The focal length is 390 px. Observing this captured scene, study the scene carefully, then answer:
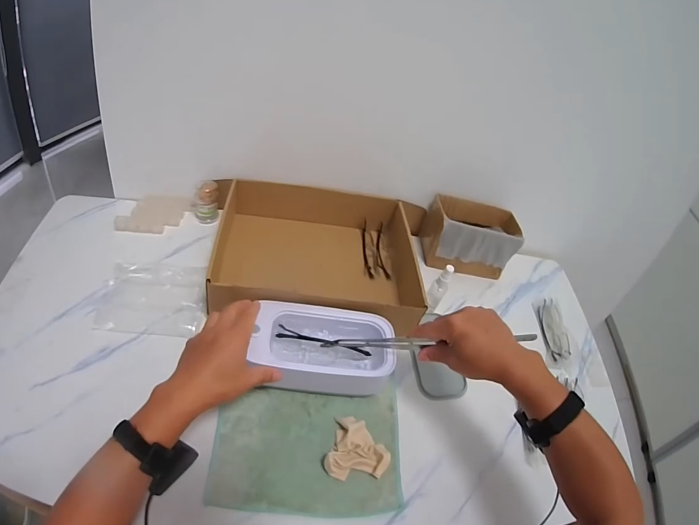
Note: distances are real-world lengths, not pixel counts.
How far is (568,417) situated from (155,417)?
16.57 inches

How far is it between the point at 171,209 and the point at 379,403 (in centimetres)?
53.1

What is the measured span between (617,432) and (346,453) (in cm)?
55.4

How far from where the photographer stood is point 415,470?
463 mm

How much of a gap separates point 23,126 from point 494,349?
2.781 metres

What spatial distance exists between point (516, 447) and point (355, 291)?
1.243 ft

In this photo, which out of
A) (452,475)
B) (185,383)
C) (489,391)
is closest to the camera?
(185,383)

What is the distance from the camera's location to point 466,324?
416mm

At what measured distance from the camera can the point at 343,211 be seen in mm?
750

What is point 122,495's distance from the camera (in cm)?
26.8

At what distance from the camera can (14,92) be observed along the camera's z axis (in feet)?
4.900

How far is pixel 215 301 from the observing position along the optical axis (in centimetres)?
52.1

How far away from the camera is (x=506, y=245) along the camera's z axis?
706 mm

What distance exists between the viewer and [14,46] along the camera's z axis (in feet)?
4.362

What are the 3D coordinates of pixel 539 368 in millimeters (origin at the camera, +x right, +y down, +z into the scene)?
(211, 113, 373)

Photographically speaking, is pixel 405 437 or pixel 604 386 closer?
pixel 405 437

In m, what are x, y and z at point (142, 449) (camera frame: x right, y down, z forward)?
(-0.193, 0.182, 0.299)

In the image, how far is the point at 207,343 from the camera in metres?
0.397

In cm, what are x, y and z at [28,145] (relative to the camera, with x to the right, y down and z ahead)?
(-208.3, -80.3, 179.8)

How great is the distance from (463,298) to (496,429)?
0.260 m

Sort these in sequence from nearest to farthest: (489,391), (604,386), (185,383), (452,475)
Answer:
(185,383) → (452,475) → (489,391) → (604,386)

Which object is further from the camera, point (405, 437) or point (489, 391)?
point (489, 391)

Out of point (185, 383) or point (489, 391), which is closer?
point (185, 383)
